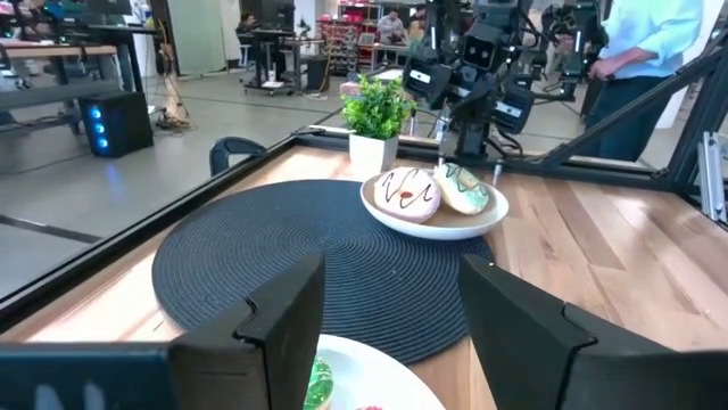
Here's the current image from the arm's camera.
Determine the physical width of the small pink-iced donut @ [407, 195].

0.088 metres wide.

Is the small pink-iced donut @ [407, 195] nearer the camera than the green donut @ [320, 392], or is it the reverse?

I'd say the green donut.

